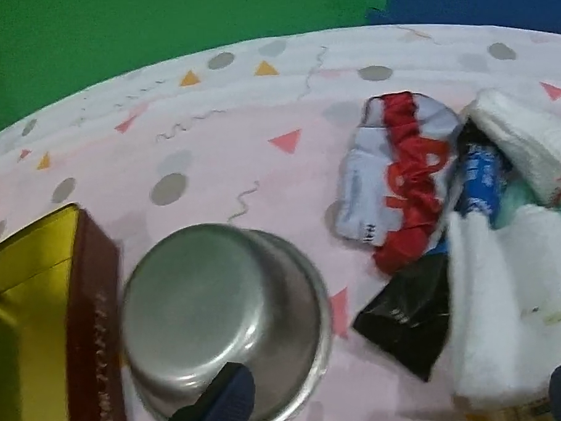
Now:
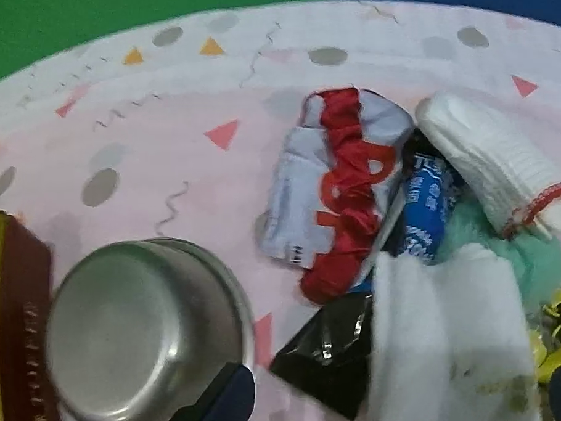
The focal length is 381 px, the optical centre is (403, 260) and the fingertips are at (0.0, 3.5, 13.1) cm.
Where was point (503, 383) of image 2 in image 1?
out of view
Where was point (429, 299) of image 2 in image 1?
[496, 248]
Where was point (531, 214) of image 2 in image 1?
out of view
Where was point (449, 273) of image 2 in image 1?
[509, 229]
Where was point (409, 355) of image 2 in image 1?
[484, 294]
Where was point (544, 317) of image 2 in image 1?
out of view
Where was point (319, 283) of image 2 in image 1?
[392, 255]
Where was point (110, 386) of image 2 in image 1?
[188, 352]
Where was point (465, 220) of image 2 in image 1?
[517, 196]
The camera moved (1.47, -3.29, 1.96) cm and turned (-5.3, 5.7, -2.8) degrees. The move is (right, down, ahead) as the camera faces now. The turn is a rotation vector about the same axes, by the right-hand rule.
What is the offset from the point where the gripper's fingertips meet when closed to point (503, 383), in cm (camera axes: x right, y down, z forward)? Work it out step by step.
Same point in image 1: out of view, so can't triangulate
Estimated depth: about 12.5 cm
Right of the camera: about 3.5 cm
Down from the camera: about 4.3 cm
Offset = (right, down, depth) - fingertips = (3.5, 4.3, 12.5) - (0.0, 3.5, 13.1) = (3.5, 0.8, -0.6) cm
Is that point where the fingertips would close? maybe
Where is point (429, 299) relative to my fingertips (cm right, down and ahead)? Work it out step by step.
Same point in image 1: (496, 248)
Lens distortion: small
Without the rotation = (496, 248) rotated by (5.3, -5.7, 2.8) degrees = (458, 217)
Parallax in y = 217 - 299 = -82 px
Pixels from centre = 217 - 260 = -43 px
Depth = (focal length * move down - pixels from centre * move ahead) / parallax = (381 * (-3.29) - (-43) * 1.96) / (-82) = (-1253.49 - (-84.28)) / (-82) = -1169.21 / (-82) = 14.3 cm
Right of the camera = (x - centre x) * depth / focal length = (429 - 403) * 14.3 / 381 = 1.0 cm
Down from the camera = (y - centre y) * depth / focal length = (299 - 260) * 14.3 / 381 = 1.5 cm
Offset = (right, down, depth) - fingertips = (1.0, 1.5, 14.3) - (0.0, 3.5, 13.1) = (1.0, -2.0, 1.2) cm
Is that point where the fingertips would close? no
